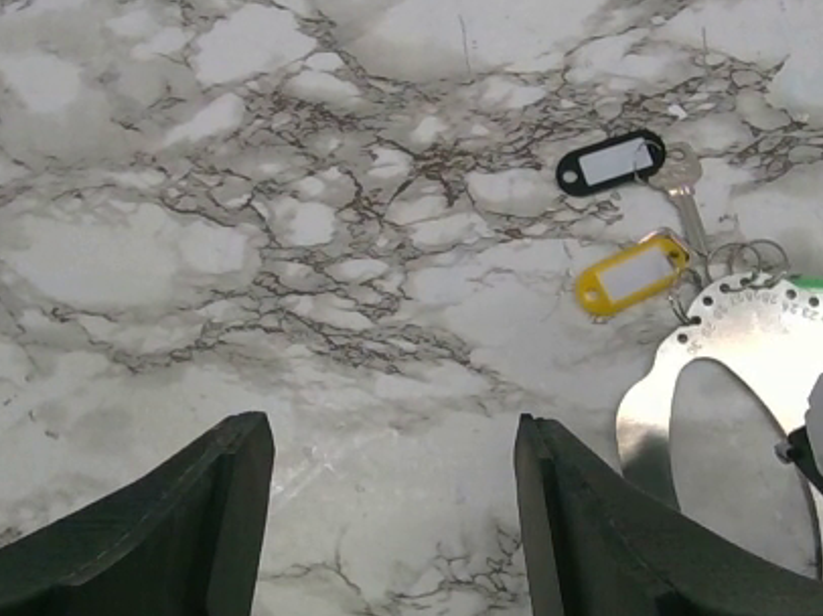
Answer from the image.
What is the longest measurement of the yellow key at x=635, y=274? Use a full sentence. The actual length of the yellow key at x=635, y=274 is close to 5.0 centimeters.
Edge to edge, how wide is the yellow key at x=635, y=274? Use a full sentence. For the yellow key at x=635, y=274, the width is 2.2 centimeters.
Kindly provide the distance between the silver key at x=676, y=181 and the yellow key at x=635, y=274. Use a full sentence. The distance of the silver key at x=676, y=181 from the yellow key at x=635, y=274 is about 4.8 centimeters.
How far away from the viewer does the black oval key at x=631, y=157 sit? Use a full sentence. The camera depth at the black oval key at x=631, y=157 is 34.7 centimeters.
